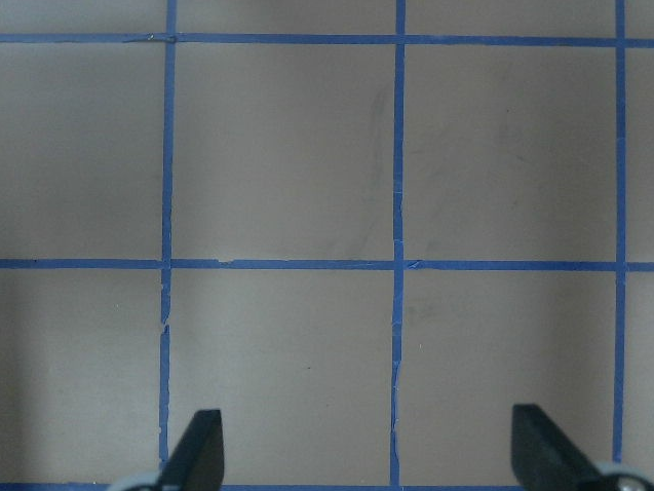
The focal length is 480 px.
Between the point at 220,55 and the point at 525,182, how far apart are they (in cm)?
34.8

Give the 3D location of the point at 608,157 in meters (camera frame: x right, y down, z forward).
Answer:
(0.299, -0.093, 0.504)

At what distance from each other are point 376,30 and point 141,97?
0.845 ft

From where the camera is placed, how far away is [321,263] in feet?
1.64

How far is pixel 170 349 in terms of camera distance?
49.7 centimetres

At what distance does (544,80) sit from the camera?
505mm

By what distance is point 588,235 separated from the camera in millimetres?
503

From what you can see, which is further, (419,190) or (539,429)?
(419,190)

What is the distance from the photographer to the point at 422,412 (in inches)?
19.63

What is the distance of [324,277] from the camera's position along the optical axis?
50.0 cm

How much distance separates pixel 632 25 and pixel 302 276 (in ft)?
1.46

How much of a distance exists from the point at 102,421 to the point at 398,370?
0.31 meters

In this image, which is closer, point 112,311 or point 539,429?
point 539,429

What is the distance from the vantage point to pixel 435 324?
50.0cm

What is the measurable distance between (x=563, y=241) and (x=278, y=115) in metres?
0.33

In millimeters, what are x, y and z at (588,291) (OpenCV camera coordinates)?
(277, 48, 502)

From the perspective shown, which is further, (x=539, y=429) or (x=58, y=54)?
(x=58, y=54)

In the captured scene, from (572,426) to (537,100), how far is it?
1.139 feet

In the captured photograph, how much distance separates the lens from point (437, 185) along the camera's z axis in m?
0.50

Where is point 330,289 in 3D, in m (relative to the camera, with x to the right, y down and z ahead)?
(0.003, 0.046, 0.500)

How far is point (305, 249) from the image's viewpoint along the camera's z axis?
1.641 feet
